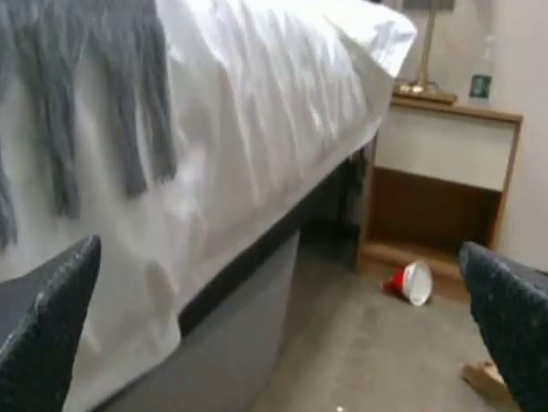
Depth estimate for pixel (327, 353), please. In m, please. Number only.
0.937
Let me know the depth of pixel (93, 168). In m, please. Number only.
0.254
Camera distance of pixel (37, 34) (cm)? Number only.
21.7
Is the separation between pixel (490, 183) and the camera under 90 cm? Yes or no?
no
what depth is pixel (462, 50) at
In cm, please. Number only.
143.8
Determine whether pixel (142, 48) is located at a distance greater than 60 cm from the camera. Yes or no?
no
